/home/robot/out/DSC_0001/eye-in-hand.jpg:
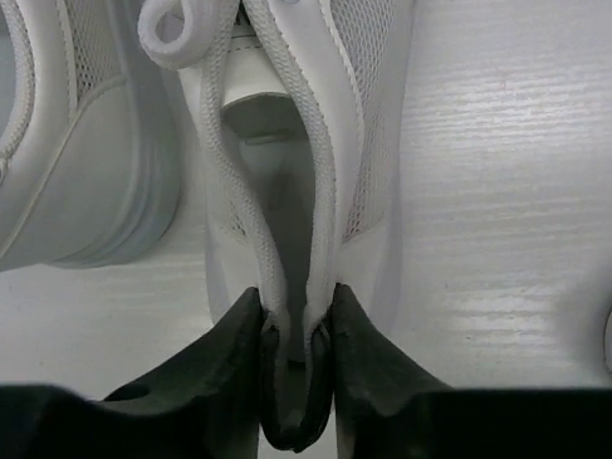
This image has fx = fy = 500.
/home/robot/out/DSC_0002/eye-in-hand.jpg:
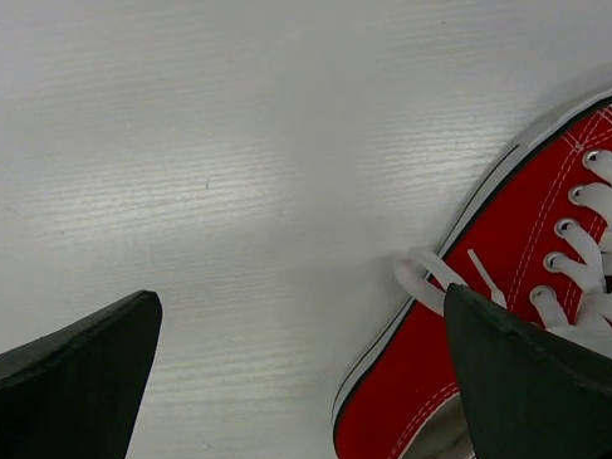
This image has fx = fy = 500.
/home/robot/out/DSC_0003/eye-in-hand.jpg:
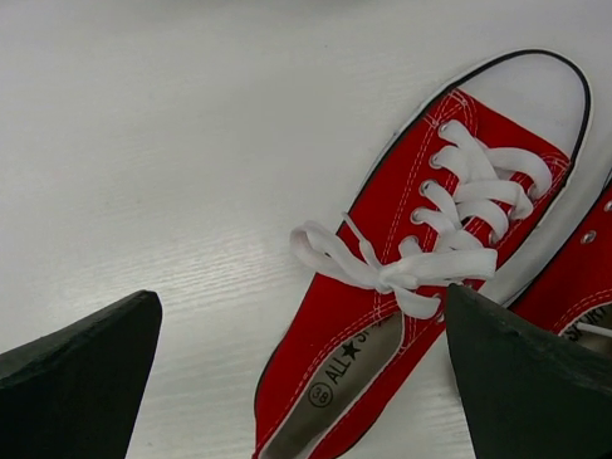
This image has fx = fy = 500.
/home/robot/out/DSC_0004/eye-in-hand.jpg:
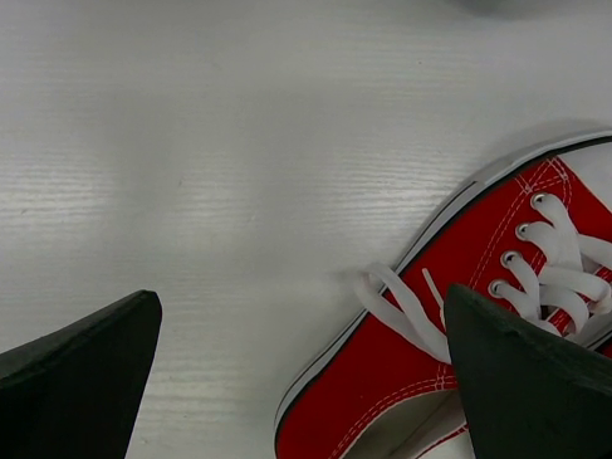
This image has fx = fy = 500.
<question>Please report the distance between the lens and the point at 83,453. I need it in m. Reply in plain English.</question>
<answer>The point at 83,453 sits about 0.101m away.</answer>
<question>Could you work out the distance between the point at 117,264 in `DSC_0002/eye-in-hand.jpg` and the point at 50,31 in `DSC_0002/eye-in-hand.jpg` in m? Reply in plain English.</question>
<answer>Approximately 0.130m.</answer>
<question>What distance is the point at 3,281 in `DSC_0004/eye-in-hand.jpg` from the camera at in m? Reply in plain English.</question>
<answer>It's roughly 0.271m from the lens.</answer>
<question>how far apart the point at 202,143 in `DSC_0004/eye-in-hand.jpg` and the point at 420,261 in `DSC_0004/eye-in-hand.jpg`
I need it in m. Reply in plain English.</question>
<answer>Just about 0.132m.</answer>
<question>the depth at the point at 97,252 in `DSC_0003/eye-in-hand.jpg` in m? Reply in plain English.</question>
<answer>Its depth is about 0.305m.</answer>
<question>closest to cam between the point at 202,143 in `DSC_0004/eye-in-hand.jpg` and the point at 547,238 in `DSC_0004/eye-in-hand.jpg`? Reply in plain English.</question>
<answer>Pretty sure it's the point at 547,238 in `DSC_0004/eye-in-hand.jpg`.</answer>
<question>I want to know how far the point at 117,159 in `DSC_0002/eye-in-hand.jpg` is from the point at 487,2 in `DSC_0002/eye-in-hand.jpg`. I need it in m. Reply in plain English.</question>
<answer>Around 0.208m.</answer>
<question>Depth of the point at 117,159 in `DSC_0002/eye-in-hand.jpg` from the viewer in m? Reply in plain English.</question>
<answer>I'd say 0.269m.</answer>
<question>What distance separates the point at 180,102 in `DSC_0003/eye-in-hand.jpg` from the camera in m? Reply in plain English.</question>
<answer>I'd estimate 0.309m.</answer>
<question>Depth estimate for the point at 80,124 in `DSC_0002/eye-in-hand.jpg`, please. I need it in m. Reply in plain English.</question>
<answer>0.270m.</answer>
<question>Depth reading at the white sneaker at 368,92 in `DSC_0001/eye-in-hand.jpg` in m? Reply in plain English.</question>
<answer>Depth: 0.137m.</answer>
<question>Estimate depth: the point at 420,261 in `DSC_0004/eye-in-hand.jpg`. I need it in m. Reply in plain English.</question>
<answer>About 0.242m.</answer>
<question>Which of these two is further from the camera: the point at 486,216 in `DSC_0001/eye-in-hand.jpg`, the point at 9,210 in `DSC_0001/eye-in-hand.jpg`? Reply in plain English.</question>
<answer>The point at 486,216 in `DSC_0001/eye-in-hand.jpg` is the farther one.</answer>
